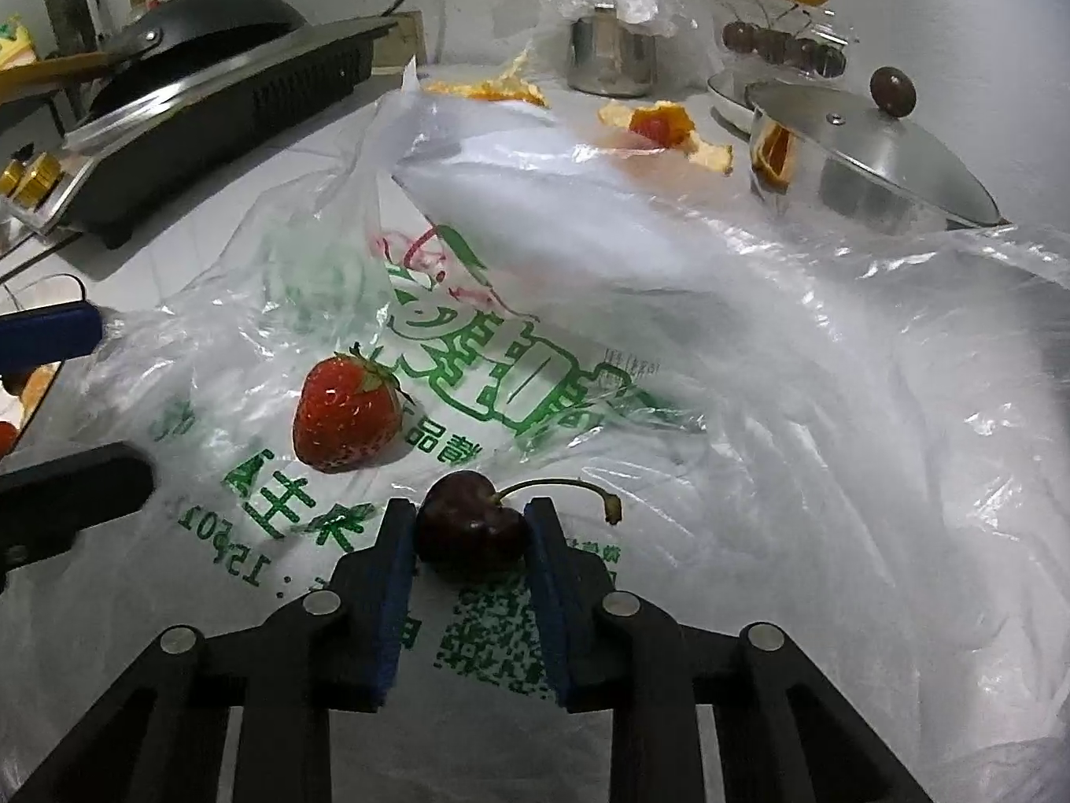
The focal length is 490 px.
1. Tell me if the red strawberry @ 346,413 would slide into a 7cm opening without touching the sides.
Yes
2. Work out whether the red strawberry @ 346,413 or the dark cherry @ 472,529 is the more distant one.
The red strawberry
